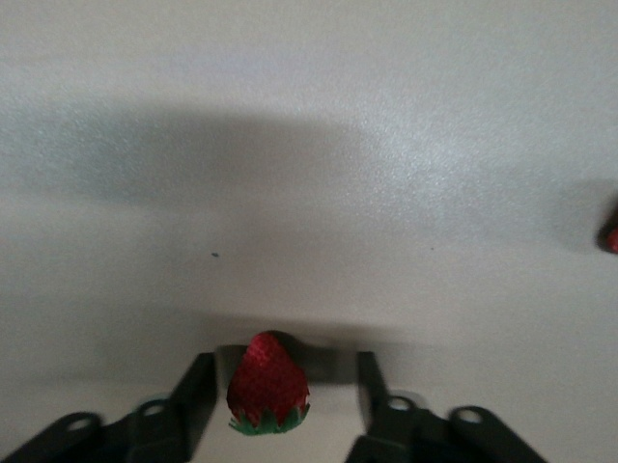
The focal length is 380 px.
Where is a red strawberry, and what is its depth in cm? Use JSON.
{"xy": [268, 381], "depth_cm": 14.0}
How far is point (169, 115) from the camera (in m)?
0.140
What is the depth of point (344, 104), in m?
0.140
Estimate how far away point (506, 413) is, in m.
0.168
